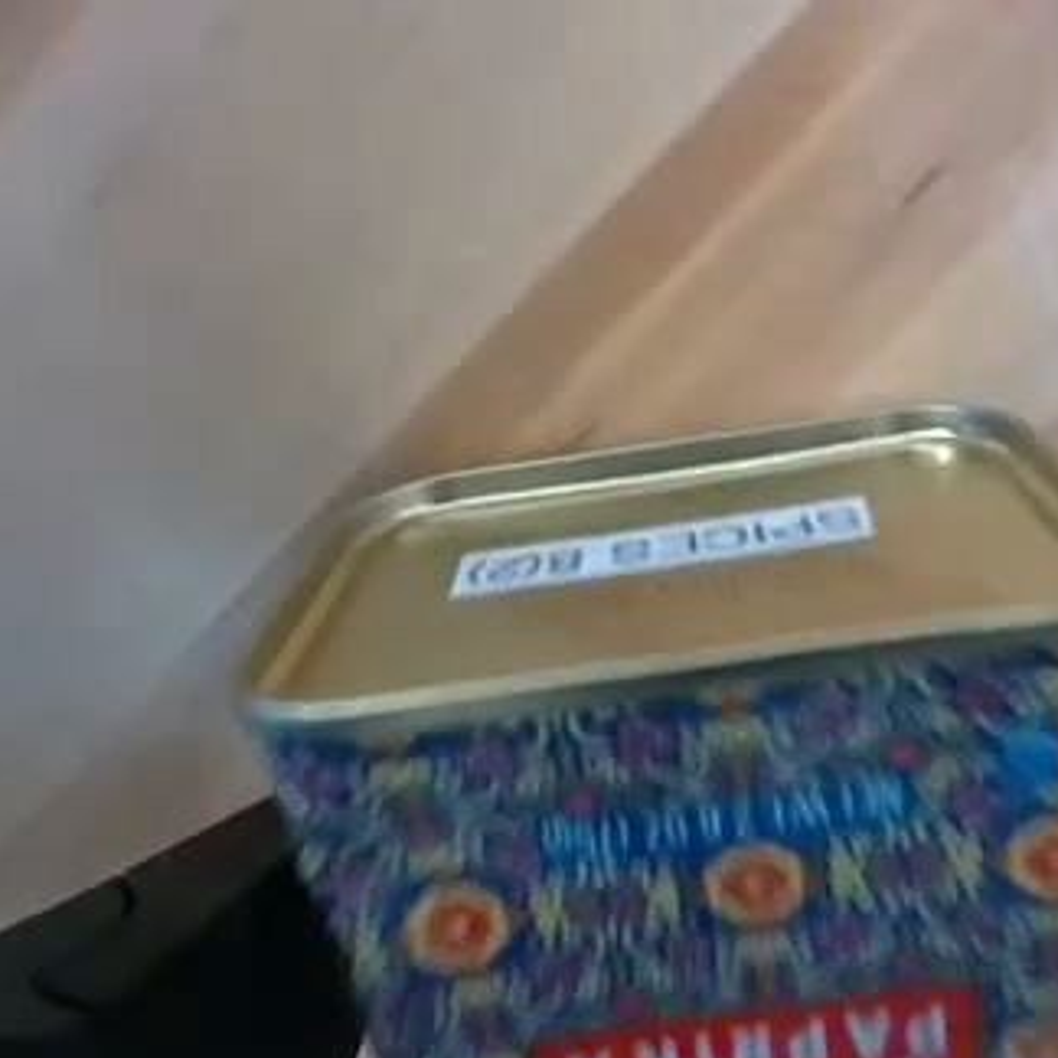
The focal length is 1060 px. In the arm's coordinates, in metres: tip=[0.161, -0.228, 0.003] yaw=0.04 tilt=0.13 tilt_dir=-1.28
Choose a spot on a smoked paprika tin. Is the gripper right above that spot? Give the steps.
Smoked paprika tin: at (703, 814)
Where the gripper would land: (776, 781)
Offset right in the image ≈ -0.009 m
Offset up in the image ≈ 0.020 m, ignoring height (the point only appears below the landing spot because of the viewpoint)
Image right, in the arm's axes = (cos(yaw), sin(yaw)) = (cos(0.04), sin(0.04)) = (0.999, 0.040)
Image up, in the arm's axes = (-sin(yaw), cos(yaw)) = (-0.040, 0.999)
Move = offset right × image right + offset up × image up = -0.009 × (0.999, 0.040) + 0.020 × (-0.040, 0.999) = (-0.010, 0.020) m
New position = tip + move = (0.161, -0.228) + (-0.010, 0.020) = (0.151, -0.208) m
Length of the move = √((-0.010)² + 0.020²) = 0.022 m
Lined up (within 0.02 m)? 0.022 ≥ 0.02, so no
